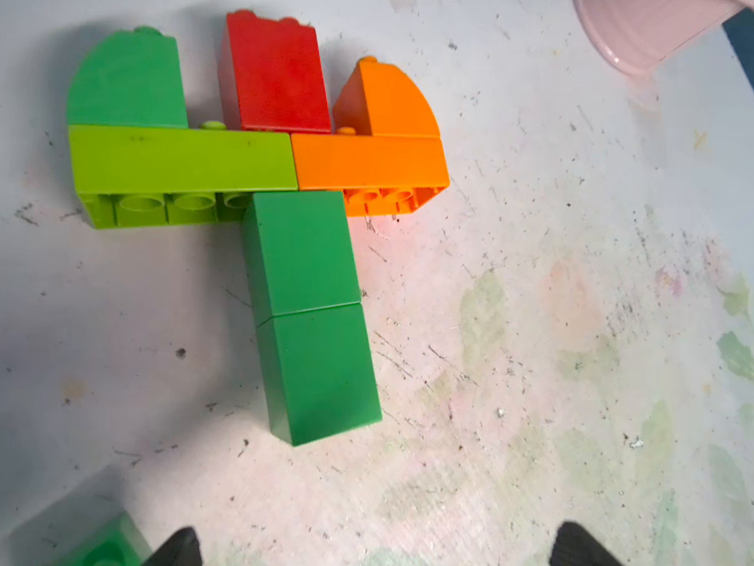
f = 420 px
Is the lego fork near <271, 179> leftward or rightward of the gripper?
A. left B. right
A
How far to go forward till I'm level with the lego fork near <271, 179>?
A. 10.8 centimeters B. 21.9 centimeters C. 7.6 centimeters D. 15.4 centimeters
C
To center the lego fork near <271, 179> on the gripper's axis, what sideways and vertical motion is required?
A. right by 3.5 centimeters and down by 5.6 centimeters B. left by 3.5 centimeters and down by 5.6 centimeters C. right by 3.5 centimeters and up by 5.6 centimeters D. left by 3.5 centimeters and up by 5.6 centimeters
D
